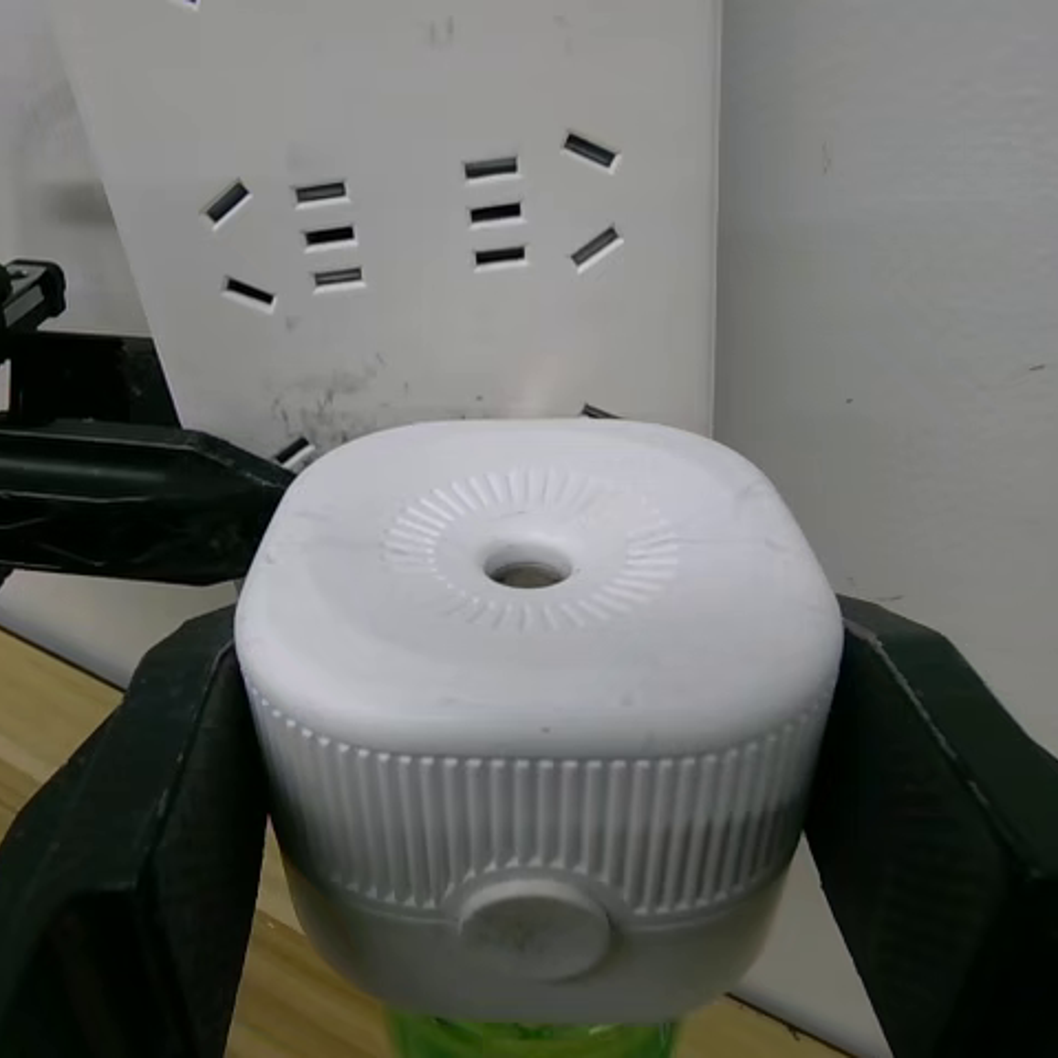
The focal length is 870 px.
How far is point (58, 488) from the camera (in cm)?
12.9
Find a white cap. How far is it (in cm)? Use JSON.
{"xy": [538, 649], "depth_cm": 7.2}
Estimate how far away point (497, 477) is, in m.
0.099
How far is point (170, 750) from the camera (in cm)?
6.8
